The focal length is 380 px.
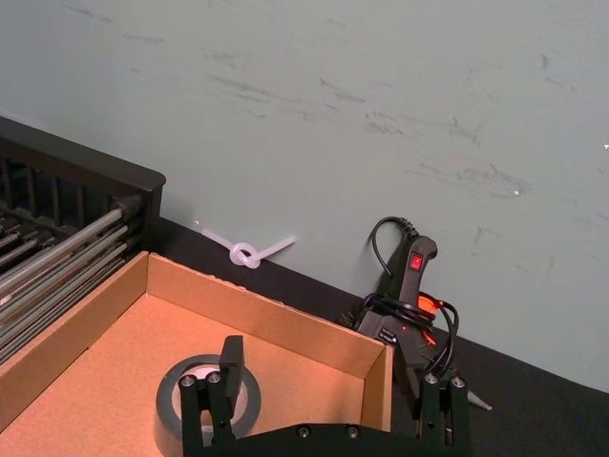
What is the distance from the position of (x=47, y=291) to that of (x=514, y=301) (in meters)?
0.355

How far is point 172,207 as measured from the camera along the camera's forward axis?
1.326ft

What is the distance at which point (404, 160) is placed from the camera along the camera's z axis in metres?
0.306

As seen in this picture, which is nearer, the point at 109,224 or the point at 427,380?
the point at 427,380

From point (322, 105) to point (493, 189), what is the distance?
152 millimetres

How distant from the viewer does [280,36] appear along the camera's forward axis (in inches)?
11.59

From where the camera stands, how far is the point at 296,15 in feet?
0.933

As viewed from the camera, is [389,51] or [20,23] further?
[20,23]

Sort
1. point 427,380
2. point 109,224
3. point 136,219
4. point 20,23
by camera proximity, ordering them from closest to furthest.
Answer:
point 427,380
point 109,224
point 136,219
point 20,23

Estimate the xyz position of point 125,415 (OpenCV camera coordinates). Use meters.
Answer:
(-0.106, 0.111, 0.220)

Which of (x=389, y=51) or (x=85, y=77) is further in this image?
(x=85, y=77)

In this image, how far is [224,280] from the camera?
1.153 feet

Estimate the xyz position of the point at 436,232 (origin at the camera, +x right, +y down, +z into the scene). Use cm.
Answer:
(11.4, 0.3, 32.4)

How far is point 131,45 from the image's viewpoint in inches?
13.28

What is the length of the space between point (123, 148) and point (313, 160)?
20.5cm

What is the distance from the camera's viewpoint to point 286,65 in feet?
0.993

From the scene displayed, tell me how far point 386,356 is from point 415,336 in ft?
0.131

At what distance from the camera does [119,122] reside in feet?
1.237

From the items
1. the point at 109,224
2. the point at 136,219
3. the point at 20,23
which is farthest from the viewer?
the point at 20,23

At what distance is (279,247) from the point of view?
373mm

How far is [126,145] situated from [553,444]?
464mm

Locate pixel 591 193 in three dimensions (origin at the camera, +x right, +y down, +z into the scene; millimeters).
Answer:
(211, -26, 273)

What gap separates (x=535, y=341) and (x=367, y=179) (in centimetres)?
21.7
